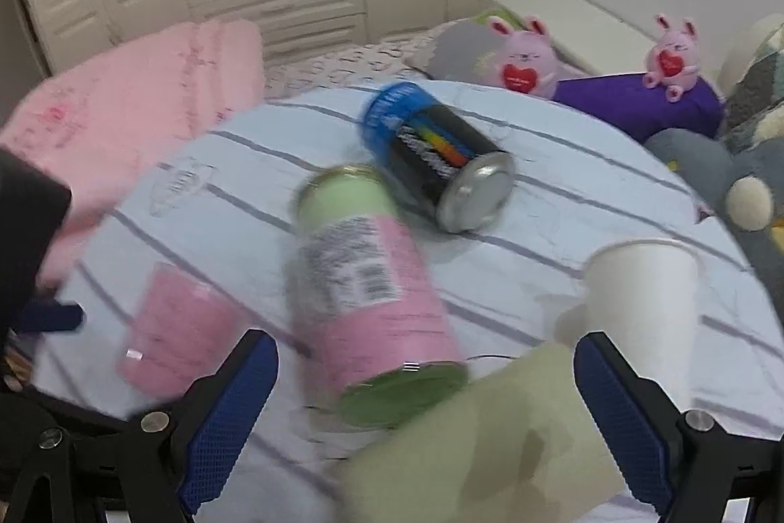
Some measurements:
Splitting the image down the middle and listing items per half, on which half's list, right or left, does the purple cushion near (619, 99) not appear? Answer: Left
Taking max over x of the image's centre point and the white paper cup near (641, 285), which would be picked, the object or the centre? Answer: The object
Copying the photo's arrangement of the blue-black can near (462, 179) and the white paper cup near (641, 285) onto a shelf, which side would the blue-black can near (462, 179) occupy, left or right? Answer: Left
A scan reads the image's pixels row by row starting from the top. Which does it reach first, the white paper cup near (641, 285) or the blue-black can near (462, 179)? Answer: The blue-black can
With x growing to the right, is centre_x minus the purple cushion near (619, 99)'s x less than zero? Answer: Yes
